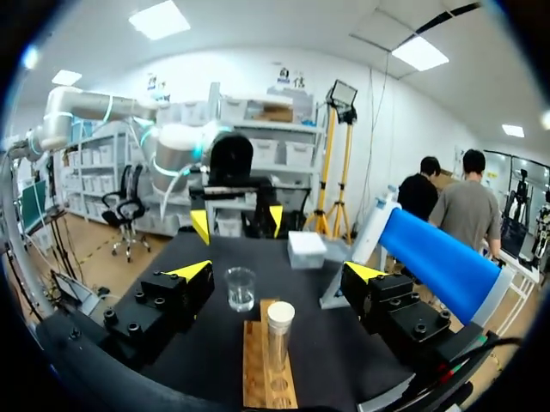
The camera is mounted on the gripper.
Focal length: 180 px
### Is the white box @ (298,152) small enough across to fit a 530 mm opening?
yep

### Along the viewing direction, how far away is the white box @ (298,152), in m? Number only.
1.729

